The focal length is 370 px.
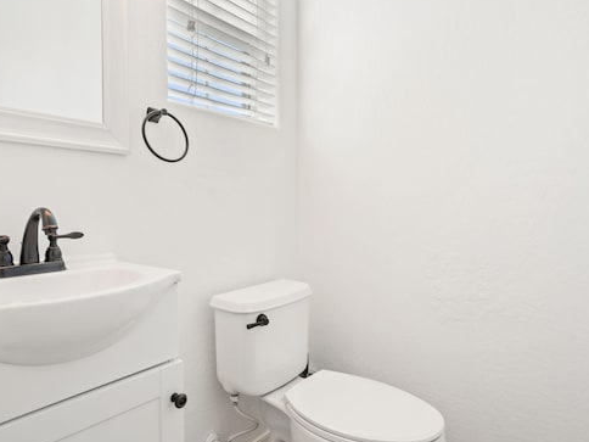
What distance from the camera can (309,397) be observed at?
3.87 ft

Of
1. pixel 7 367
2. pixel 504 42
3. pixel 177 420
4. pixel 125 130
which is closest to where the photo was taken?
pixel 7 367

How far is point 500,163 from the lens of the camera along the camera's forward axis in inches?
49.8

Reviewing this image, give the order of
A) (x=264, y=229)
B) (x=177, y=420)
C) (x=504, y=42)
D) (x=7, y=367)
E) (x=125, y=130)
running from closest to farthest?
(x=7, y=367)
(x=177, y=420)
(x=125, y=130)
(x=504, y=42)
(x=264, y=229)

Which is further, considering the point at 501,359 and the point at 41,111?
the point at 501,359

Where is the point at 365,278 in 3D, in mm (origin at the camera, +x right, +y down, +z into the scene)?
(298, 240, 1578)

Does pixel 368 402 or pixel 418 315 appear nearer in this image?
pixel 368 402

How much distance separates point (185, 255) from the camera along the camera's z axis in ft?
4.08

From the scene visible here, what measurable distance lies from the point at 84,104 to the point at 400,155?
112cm

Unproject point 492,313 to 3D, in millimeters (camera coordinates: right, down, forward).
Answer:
(672, 314, 1302)

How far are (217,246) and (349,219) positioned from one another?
59 cm

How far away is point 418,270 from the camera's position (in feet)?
4.74

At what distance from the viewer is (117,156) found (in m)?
1.05

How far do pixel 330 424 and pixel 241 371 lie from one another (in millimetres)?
358

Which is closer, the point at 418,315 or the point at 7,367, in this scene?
the point at 7,367

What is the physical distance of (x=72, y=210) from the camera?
3.13 feet

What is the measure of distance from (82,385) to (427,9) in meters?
1.59

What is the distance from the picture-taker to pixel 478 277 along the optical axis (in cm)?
132

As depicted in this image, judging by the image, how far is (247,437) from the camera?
5.02 feet

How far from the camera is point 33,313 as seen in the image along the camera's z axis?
553 mm

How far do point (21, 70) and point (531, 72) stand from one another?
1488 mm

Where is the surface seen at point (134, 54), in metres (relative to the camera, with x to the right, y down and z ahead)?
(-0.49, -0.51, 1.08)

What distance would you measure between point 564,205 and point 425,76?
64 cm
